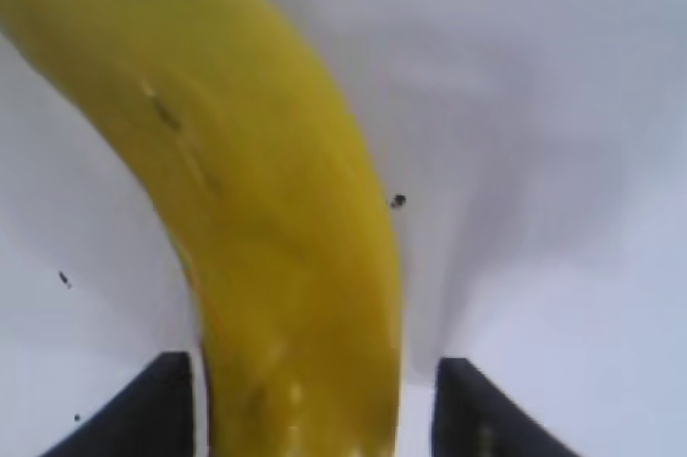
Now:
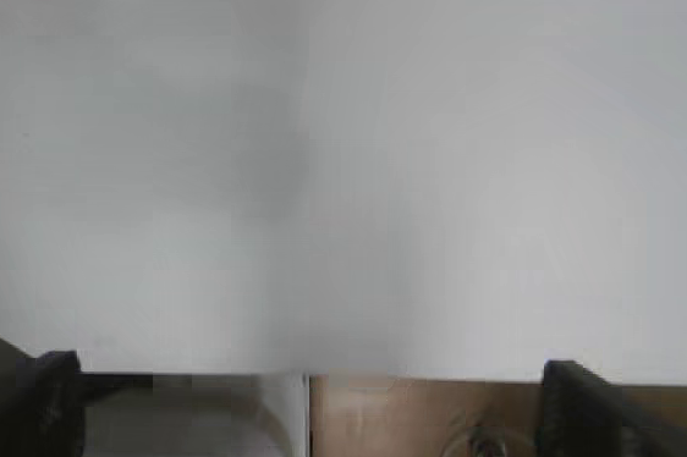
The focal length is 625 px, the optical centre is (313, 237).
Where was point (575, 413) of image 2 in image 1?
on the gripper
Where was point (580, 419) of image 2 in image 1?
on the gripper
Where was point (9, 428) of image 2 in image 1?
on the gripper
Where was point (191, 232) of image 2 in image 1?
out of view
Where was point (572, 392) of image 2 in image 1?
on the gripper
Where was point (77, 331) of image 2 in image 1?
out of view
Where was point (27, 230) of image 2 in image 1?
out of view
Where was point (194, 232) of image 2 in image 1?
out of view
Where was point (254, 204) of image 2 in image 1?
out of view
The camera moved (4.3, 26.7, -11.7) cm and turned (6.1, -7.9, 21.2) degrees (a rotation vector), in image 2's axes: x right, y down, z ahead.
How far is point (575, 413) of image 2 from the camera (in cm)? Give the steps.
Same point in image 1: it moves with the camera, so can't triangulate
Depth ~ 10.7 cm
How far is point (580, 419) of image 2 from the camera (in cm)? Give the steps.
Same point in image 1: it moves with the camera, so can't triangulate
Depth ~ 10.6 cm
